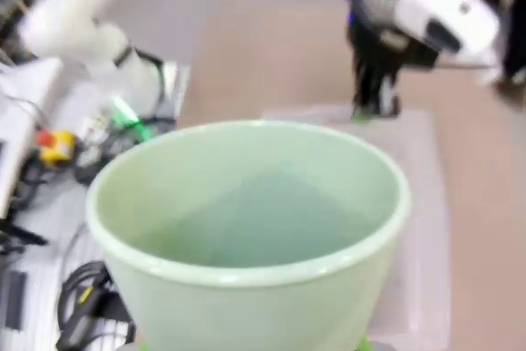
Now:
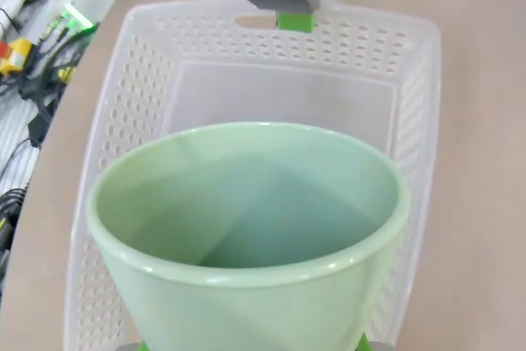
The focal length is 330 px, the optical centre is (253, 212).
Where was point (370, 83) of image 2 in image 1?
[386, 141]
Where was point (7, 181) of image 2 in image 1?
[75, 261]
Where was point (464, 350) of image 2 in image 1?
[479, 275]
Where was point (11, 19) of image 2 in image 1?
[40, 111]
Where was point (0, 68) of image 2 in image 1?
[45, 156]
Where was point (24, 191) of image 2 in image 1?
[106, 262]
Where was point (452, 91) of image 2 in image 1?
[431, 134]
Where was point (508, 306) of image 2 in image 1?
[495, 244]
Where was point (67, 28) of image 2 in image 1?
[114, 121]
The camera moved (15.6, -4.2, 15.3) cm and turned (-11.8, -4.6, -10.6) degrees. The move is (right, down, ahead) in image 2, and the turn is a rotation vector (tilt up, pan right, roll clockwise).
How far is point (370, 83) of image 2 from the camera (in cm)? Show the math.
In image 1: (386, 141)
Lens distortion: too large to triangulate
Depth by eye ~ 25.9 cm
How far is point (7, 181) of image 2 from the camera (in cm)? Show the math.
In image 1: (75, 261)
Lens distortion: too large to triangulate
Depth by eye ~ 53.4 cm
